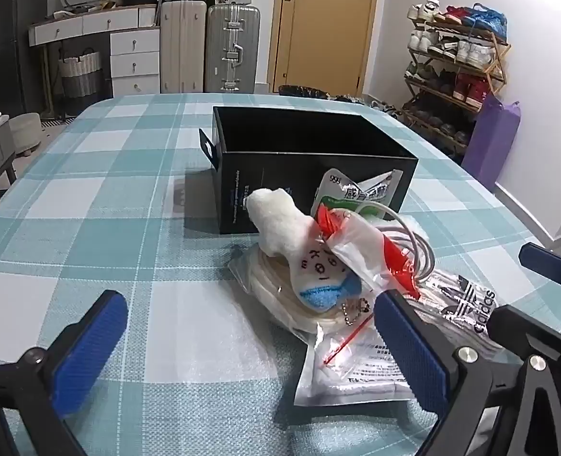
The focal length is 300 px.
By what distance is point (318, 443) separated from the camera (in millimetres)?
121

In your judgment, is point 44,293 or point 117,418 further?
point 44,293

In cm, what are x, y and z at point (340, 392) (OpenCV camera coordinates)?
(3.0, 8.0, 12.5)

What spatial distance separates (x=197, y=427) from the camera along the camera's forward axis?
0.12 meters

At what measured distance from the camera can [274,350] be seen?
0.17 meters

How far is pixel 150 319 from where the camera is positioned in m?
0.17

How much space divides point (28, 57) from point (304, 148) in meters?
2.24

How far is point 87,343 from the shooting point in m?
0.07

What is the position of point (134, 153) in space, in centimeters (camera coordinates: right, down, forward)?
(-18.3, -9.3, 33.0)

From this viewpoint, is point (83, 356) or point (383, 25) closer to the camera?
point (83, 356)

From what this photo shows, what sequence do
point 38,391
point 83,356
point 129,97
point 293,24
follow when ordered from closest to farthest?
point 38,391, point 83,356, point 129,97, point 293,24

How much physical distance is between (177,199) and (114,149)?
0.508ft

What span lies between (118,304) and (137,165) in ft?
0.85

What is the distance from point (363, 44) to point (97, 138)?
2.64 metres

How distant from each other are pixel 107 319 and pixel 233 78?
1.96 meters

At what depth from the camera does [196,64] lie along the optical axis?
1.64 meters

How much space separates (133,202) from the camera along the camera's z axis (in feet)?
0.83

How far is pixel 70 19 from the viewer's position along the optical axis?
3.782ft

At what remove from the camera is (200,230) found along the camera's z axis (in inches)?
9.36

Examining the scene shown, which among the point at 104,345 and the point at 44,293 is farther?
the point at 44,293

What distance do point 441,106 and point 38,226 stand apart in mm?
1963

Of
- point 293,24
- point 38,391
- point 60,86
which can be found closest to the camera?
point 38,391

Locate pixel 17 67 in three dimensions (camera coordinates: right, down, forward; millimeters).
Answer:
(-1770, -1069, 1162)
